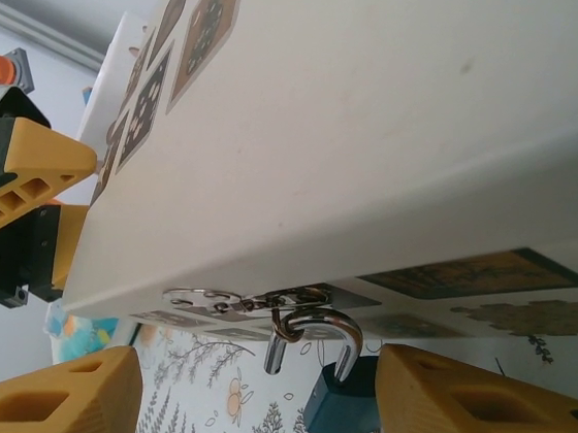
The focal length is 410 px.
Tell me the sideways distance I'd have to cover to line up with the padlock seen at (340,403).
right: 2.1 centimeters
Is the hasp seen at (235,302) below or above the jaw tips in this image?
above
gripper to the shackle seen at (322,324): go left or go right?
right
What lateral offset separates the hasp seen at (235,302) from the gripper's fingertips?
left: 0.5 centimeters
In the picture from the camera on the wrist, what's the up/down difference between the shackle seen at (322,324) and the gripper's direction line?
up: 1.4 centimeters
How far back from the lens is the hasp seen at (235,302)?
8.4 centimeters
